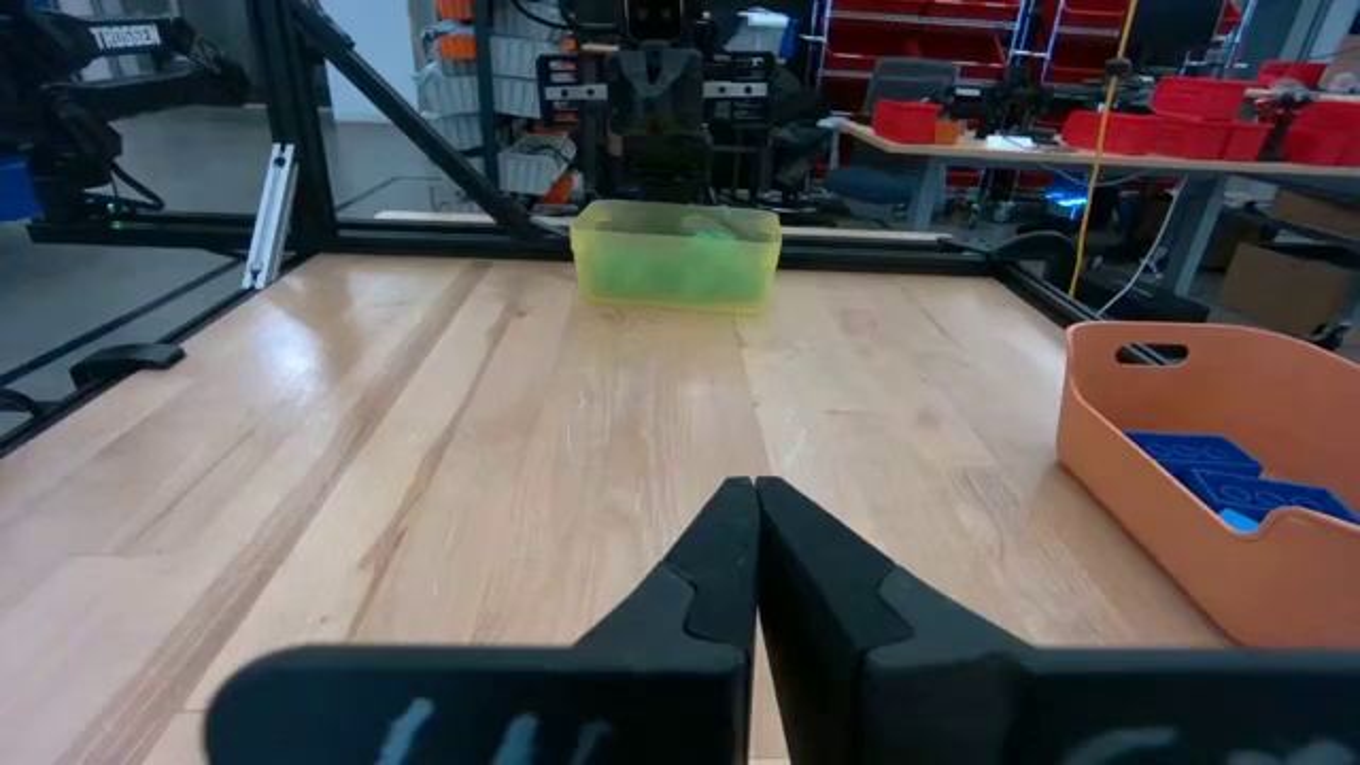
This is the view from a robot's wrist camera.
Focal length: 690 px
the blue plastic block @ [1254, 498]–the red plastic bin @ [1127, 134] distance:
97 inches
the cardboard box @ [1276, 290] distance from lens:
116 inches
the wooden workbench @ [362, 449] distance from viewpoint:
15 inches
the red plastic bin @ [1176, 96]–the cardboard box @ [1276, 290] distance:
50 inches
